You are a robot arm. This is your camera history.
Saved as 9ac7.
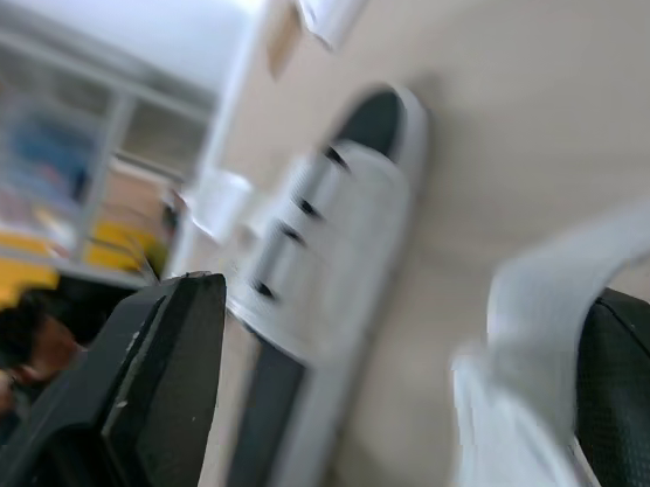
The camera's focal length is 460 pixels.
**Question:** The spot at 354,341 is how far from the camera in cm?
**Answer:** 22.6

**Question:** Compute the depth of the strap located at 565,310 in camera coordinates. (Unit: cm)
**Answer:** 8.3

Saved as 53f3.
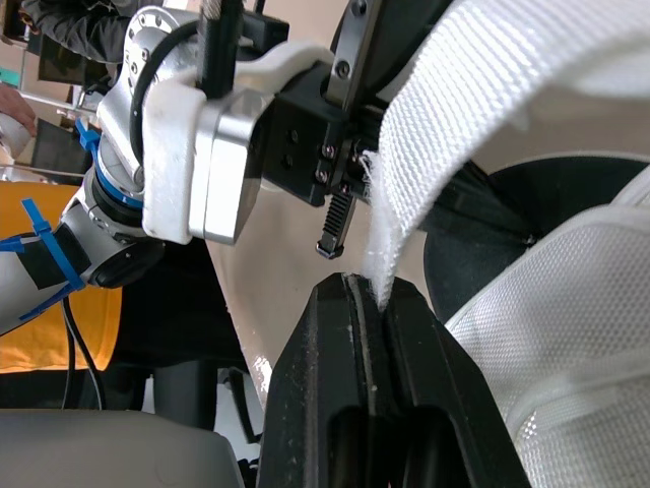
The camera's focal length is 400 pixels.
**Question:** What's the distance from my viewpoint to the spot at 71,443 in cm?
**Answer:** 25.2

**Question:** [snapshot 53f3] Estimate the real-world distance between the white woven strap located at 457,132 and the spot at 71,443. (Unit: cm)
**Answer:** 29.8

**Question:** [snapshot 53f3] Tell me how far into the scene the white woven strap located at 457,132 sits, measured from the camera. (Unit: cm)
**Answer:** 6.5

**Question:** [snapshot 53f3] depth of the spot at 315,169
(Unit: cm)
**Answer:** 14.6

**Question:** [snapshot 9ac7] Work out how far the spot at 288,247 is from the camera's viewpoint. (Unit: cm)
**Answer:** 20.9

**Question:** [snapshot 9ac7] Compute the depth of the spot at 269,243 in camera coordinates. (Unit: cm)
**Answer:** 20.9

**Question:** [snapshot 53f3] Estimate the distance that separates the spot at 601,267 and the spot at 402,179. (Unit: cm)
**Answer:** 6.7

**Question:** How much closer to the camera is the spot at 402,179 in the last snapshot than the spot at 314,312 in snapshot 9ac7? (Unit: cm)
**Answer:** 14.2

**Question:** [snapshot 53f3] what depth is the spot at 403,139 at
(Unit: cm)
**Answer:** 7.3

